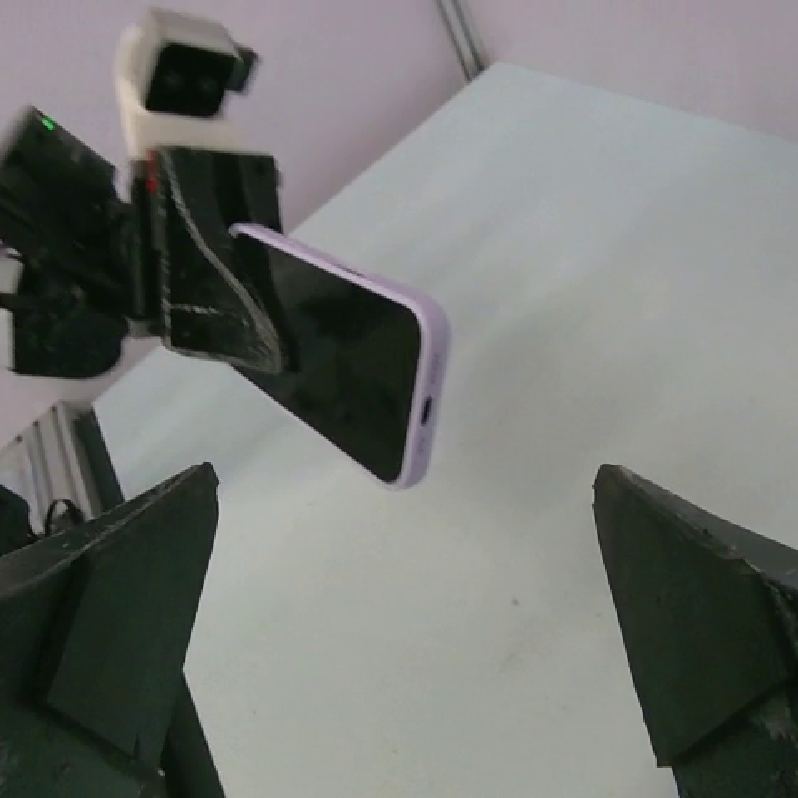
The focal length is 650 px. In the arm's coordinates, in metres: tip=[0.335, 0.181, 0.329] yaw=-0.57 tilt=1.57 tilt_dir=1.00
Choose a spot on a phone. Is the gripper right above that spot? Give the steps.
Phone: pixel (346, 366)
Where the gripper would land: (626, 748)
Error right in the picture ≈ -0.046 m
Error up in the picture ≈ 0.090 m
Picture right, in the arm's axes = (cos(yaw), sin(yaw)) = (cos(-0.57), sin(-0.57)) = (0.842, -0.540)
Picture up, in the arm's axes = (-sin(yaw), cos(yaw)) = (0.540, 0.842)
Move = error right * picture right + error up * picture up = -0.046 * (0.842, -0.540) + 0.090 * (0.540, 0.842) = (0.010, 0.101) m
New position = tip + move = (0.335, 0.181) + (0.010, 0.101) = (0.345, 0.282) m
Distance to move = sqrt(0.010^2 + 0.101^2) = 0.101 m
Lined up (within 0.02 m)? 0.101 >= 0.02, so no
